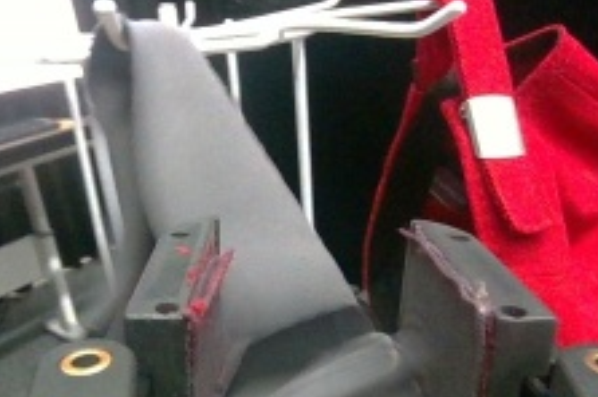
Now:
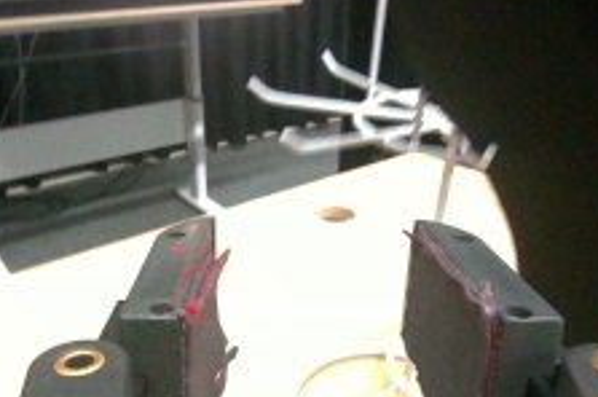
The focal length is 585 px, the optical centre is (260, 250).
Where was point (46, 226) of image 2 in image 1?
out of view
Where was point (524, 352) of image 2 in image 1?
on the gripper
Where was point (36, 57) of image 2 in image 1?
out of view
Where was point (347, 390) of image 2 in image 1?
out of view
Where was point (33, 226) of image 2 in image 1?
out of view
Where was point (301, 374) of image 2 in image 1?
out of view
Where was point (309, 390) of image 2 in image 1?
out of view
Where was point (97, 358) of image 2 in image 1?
on the gripper
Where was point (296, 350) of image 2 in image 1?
out of view
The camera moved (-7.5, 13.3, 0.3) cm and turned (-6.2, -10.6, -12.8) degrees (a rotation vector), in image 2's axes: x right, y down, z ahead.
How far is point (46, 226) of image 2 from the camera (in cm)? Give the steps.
Match in image 1: out of view, so can't triangulate
Depth by eye ≈ 200.5 cm
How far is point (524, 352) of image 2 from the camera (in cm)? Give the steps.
Match in image 1: it moves with the camera, so can't triangulate
Depth by eye ≈ 7.7 cm
